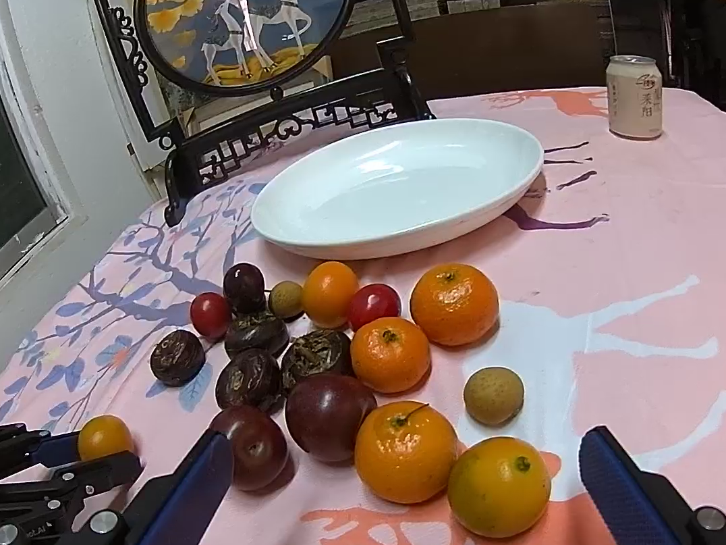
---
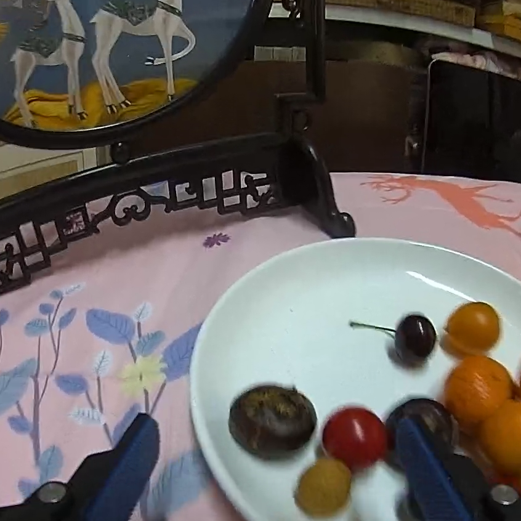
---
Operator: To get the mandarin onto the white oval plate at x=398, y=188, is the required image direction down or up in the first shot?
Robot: Up.
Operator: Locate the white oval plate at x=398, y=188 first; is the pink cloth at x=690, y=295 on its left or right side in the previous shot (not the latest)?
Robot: Right.
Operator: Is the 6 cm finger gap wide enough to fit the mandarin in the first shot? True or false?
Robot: True.
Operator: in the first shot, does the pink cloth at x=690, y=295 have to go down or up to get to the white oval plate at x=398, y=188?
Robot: Up.
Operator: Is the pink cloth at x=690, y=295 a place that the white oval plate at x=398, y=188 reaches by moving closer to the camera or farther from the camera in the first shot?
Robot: Closer.
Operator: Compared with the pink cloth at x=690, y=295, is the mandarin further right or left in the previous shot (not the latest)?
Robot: Left.
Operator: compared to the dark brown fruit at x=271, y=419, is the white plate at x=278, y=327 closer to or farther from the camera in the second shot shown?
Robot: Farther.
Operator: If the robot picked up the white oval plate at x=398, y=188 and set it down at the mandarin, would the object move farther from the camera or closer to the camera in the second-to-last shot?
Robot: Closer.
